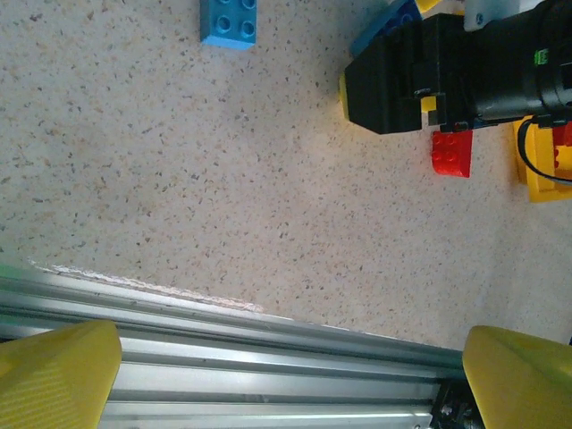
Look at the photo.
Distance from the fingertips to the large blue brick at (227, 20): 19.7 cm.
